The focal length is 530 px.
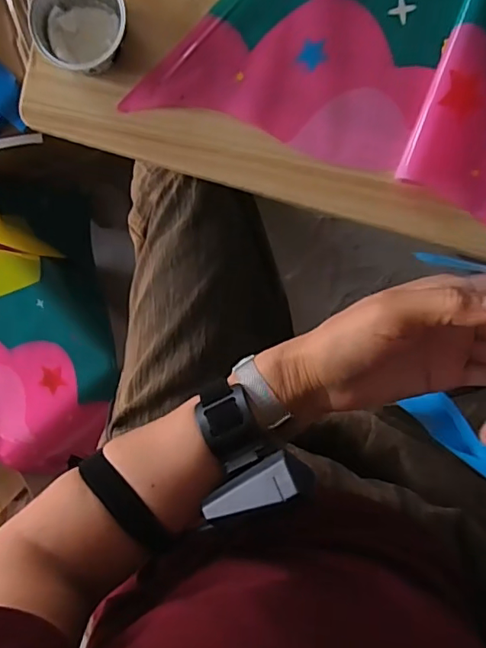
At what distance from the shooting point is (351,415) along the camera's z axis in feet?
1.664

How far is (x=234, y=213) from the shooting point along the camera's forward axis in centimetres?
53.5

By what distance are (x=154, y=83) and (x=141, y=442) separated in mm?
346

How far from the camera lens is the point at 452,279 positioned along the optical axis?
320 millimetres

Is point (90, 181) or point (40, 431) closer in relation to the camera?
point (40, 431)

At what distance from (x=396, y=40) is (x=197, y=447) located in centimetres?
41.2

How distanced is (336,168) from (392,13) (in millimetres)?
139

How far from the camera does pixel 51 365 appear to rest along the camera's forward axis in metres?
0.791

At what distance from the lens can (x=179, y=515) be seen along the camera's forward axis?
33.7 cm

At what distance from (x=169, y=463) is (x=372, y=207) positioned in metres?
0.323

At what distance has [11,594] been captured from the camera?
29.7cm

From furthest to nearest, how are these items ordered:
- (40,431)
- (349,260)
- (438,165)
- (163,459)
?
(349,260) → (40,431) → (438,165) → (163,459)

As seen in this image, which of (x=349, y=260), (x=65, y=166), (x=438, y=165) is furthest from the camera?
(x=349, y=260)

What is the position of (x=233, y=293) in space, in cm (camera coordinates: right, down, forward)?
(-1.0, -2.9, 52.6)

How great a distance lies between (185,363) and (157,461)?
179 millimetres

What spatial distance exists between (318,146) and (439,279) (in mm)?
242

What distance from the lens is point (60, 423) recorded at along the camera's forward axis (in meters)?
0.791

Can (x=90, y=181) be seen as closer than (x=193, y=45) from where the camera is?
No

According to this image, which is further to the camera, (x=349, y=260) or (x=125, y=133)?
(x=349, y=260)

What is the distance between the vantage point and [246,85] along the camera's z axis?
0.509m

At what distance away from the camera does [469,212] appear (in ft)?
1.678

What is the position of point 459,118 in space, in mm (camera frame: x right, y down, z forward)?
(190, -179, 491)

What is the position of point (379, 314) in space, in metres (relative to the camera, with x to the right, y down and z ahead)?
(0.075, -0.005, 0.296)
